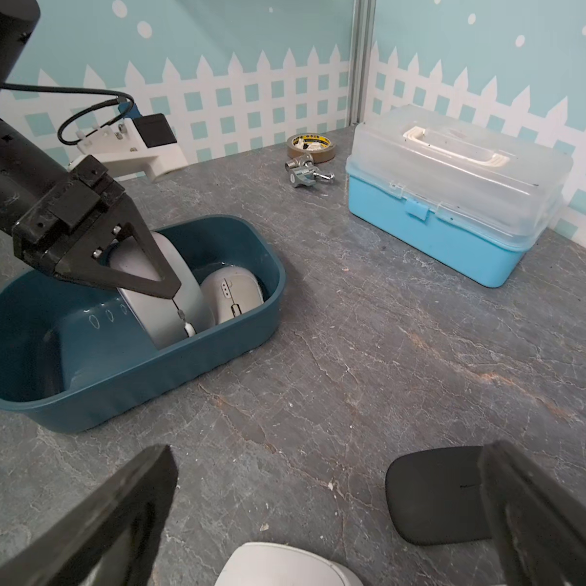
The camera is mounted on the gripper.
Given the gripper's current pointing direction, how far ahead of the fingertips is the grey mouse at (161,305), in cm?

Approx. 17.9 centimetres.

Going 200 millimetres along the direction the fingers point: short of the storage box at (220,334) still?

no

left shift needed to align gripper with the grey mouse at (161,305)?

yes

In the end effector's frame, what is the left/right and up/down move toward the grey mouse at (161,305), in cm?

The gripper should go 14.3 centimetres left and 5.1 centimetres down.

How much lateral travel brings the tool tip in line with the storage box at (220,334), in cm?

It's 9.4 centimetres left.

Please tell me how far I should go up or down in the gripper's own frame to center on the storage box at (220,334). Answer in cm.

Shift 7.3 centimetres down.

